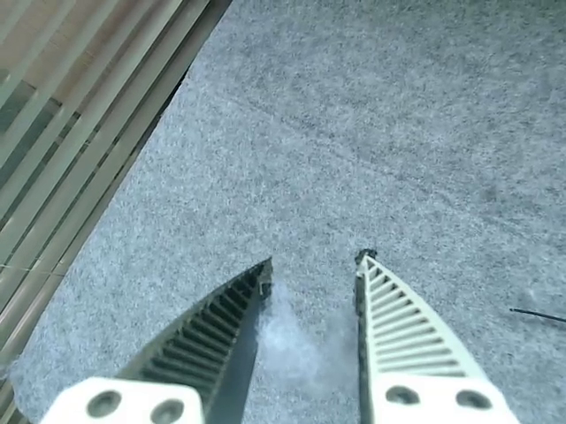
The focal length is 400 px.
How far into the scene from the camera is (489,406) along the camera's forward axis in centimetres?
7.2

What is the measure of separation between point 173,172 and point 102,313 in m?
0.128

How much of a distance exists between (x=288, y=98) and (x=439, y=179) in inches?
5.02

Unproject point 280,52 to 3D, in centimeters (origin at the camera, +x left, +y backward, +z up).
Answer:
(0.1, -31.8, 12.6)

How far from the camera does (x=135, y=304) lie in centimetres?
31.4

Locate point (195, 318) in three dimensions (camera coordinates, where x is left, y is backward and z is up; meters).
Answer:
(0.023, -0.104, -0.028)

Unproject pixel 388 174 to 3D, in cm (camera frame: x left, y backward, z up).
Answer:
(-6.9, -25.8, 2.4)

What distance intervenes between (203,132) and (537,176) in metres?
0.237

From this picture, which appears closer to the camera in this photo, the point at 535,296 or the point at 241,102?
the point at 535,296

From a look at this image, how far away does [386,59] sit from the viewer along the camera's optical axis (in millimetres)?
278

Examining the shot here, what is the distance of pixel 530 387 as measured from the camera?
0.201m

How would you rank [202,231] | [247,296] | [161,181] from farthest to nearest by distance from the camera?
1. [161,181]
2. [202,231]
3. [247,296]

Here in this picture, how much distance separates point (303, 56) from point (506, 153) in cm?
16.1

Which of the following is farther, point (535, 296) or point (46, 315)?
point (46, 315)

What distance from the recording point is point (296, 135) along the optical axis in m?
0.293

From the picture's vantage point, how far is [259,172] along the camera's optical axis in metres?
0.298

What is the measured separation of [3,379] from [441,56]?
1.428 feet

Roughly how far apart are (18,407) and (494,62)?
0.444m

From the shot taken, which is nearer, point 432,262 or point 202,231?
point 432,262

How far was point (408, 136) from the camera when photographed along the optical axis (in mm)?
259

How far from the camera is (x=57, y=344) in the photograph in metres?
0.336

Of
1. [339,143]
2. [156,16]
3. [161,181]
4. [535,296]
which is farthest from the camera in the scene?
[156,16]

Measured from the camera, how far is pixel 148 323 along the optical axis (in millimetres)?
305
